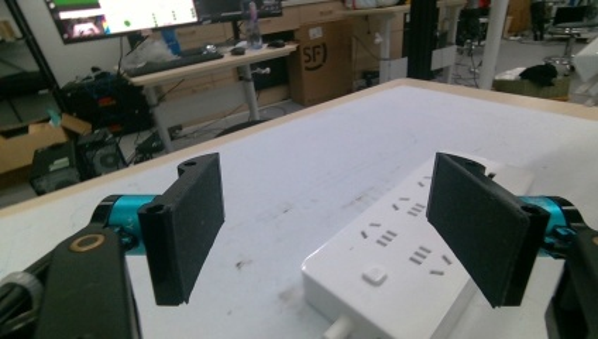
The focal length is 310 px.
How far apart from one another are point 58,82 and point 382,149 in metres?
3.083

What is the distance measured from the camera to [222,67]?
1.394 meters

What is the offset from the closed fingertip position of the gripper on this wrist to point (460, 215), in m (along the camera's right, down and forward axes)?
(0.037, 0.007, -0.023)

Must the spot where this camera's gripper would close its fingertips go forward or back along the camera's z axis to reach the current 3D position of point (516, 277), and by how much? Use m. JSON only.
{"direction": "back", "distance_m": 0.044}

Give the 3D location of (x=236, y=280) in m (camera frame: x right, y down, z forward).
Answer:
(-0.047, 0.085, 0.232)

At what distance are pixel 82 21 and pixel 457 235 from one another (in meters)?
1.737

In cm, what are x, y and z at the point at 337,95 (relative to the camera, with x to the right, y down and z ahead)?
(38.0, -69.3, 291.2)

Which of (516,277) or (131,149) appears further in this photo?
(131,149)

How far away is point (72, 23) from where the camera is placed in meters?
1.326

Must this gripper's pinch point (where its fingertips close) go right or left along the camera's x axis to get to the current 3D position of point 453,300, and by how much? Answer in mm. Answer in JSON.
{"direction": "right", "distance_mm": 74}

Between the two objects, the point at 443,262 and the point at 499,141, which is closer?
the point at 443,262

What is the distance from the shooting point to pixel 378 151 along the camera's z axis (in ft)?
1.282

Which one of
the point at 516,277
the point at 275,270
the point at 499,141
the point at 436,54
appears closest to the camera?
the point at 516,277

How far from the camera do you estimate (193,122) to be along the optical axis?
8.395 ft

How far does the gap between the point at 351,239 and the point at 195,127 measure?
2557mm

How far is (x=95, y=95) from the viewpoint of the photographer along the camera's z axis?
2420mm

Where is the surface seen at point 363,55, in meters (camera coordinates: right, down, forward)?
(0.631, -1.084, 2.943)

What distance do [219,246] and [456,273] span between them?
18.5 cm

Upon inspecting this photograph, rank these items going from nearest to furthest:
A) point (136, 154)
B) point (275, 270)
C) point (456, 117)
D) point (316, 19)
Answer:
point (275, 270) → point (456, 117) → point (136, 154) → point (316, 19)

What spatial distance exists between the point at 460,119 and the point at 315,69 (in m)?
2.373

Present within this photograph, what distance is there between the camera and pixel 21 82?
7.693ft

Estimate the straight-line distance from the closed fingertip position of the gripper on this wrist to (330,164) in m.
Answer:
0.264

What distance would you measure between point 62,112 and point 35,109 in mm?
324

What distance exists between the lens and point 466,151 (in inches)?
14.42

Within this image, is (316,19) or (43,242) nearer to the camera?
(43,242)

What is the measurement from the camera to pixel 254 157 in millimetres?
412

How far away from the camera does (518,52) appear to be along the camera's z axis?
3712 millimetres
